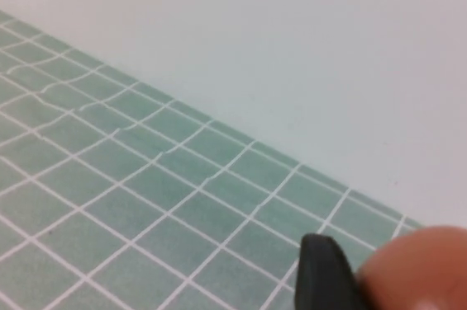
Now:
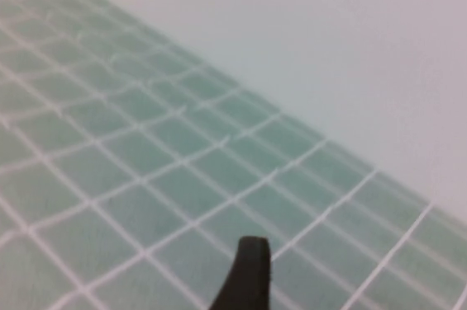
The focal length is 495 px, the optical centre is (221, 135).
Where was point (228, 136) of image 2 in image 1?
[161, 152]
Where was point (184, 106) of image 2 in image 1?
[117, 128]
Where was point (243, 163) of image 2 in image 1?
[176, 176]
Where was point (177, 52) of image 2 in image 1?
[109, 72]
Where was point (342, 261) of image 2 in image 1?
[269, 255]
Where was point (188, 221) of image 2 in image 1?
[126, 241]
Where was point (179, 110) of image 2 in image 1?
[113, 133]
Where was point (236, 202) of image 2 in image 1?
[171, 215]
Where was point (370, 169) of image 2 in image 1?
[296, 162]
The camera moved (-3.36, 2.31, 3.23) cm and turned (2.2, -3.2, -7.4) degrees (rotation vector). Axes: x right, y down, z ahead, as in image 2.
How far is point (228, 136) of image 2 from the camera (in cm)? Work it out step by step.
Same point in image 1: (161, 152)
Lens distortion: small
Corrected for the turn = (161, 152) rotated by (-2.2, 3.2, 7.4) degrees = (186, 165)
Shift in x = 186 - 228 = -42 px
Pixels from centre = 186 - 221 = -35 px
Depth = (focal length * move right - pixels from centre * move ahead) / shift = (495 * (-3.36) - (-35) * 3.23) / (-42) = (-1663.2 - (-113.05)) / (-42) = -1550.15 / (-42) = 36.9 cm
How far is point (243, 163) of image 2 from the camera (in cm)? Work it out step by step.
Same point in image 1: (176, 176)
Lens distortion: small
Corrected for the turn = (176, 176) rotated by (-2.2, 3.2, 7.4) degrees = (197, 191)
Shift in x = 197 - 243 = -46 px
Pixels from centre = 197 - 221 = -24 px
Depth = (focal length * move right - pixels from centre * move ahead) / shift = (495 * (-3.36) - (-24) * 3.23) / (-46) = (-1663.2 - (-77.52)) / (-46) = -1585.68 / (-46) = 34.5 cm
